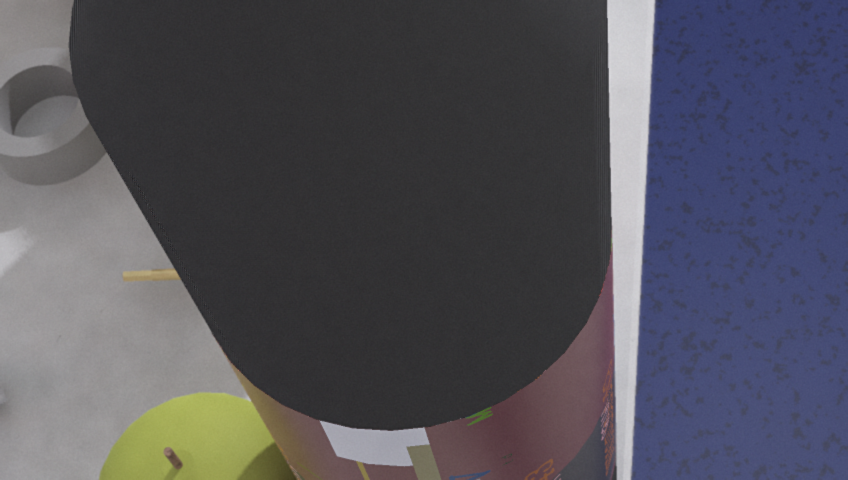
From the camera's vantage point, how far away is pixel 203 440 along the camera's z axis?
38.1cm

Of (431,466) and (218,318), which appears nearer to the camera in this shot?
(218,318)

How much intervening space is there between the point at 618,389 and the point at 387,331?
0.705ft

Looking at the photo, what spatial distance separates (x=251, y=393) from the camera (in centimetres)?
29.0

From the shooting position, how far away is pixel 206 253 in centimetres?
22.1

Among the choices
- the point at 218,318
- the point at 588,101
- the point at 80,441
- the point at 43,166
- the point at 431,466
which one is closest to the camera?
the point at 588,101

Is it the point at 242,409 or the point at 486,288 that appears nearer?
the point at 486,288

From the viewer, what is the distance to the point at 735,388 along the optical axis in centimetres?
121.7

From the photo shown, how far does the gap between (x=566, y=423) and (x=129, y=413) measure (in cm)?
19.8

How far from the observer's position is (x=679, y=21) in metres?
1.426

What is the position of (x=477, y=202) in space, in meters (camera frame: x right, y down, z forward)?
(0.008, -0.006, 0.208)

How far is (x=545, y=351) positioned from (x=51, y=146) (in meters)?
0.276

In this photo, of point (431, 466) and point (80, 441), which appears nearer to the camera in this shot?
point (431, 466)

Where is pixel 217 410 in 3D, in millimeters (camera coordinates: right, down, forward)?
(-58, 48, 389)

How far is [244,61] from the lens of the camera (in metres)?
0.189

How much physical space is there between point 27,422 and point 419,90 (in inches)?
11.91

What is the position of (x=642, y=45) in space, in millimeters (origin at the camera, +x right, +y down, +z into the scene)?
(79, -70, 499)

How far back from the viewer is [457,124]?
0.198 meters

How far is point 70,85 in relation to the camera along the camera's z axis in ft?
1.685

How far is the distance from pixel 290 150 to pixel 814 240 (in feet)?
3.771

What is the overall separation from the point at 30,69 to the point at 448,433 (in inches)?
11.63

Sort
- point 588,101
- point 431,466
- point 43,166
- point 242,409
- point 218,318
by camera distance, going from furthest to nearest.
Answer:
point 43,166
point 242,409
point 431,466
point 218,318
point 588,101

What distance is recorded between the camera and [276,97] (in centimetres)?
19.1
